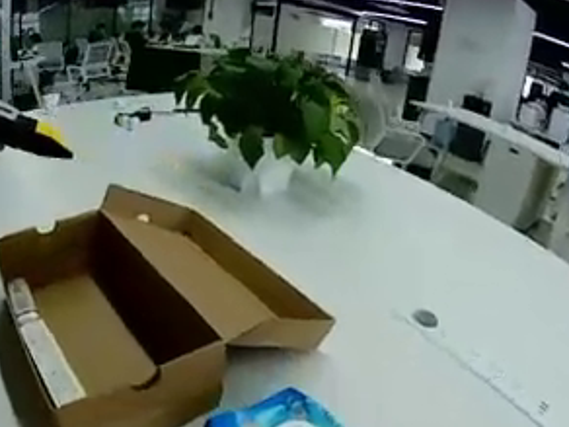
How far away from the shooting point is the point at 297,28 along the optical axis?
6.38 m

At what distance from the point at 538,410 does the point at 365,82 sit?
5970 millimetres

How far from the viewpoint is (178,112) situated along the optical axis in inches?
58.58

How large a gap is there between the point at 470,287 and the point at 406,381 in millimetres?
288

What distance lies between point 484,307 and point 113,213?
57.8cm

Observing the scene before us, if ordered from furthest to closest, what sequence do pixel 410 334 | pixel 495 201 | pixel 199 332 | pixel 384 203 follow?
pixel 495 201
pixel 384 203
pixel 410 334
pixel 199 332

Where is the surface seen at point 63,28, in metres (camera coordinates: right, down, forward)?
(-3.396, -3.182, 5.489)

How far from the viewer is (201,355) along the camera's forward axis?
31.0 cm

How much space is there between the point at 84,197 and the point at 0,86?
168.9cm

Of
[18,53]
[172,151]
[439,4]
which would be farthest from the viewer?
[439,4]

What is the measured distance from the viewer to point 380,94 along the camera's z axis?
557.5 cm

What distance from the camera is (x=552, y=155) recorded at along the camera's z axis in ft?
9.19

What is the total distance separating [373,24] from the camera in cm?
610.3

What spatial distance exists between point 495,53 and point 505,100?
0.65m

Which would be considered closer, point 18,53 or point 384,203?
point 384,203

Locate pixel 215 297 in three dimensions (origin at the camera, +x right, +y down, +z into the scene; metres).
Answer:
(-0.073, 0.088, 0.427)

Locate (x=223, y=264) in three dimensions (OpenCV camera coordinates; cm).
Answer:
(-8.4, 6.9, 55.5)

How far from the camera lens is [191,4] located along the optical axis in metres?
6.31

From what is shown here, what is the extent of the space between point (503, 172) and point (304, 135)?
8.615 ft

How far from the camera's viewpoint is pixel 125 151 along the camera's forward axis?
1.02 m

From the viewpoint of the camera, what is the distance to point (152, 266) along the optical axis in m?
0.41

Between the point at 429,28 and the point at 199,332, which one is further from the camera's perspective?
the point at 429,28

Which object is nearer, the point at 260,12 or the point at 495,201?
the point at 495,201
